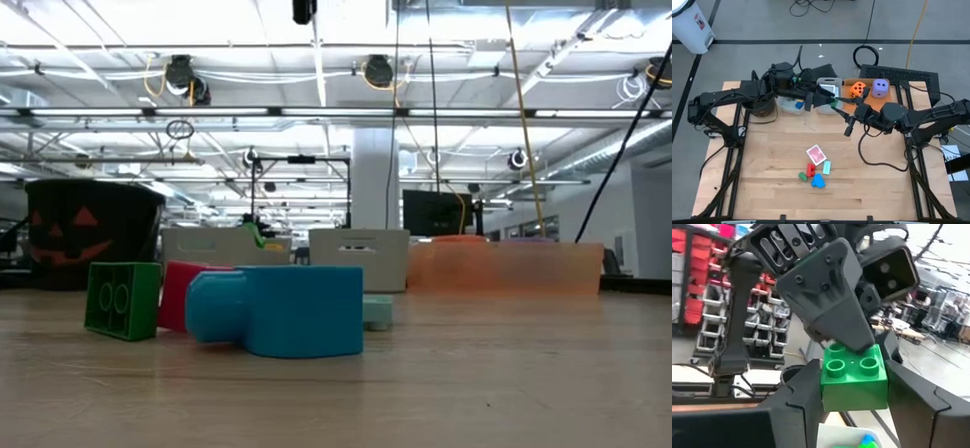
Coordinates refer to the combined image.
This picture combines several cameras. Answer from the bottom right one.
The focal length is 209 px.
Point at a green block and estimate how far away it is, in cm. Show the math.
Position in the image: (853, 377)
Opposite edges: (853, 352), (853, 410)
Span in the image = 410 - 352 = 58 px
Real span ~ 2.8 cm
Distance = focal length * real span / span in the image = 209 * 2.8 / 58 = 10.1 cm
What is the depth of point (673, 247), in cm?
212.7
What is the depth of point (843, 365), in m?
0.098
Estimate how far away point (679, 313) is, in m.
2.256
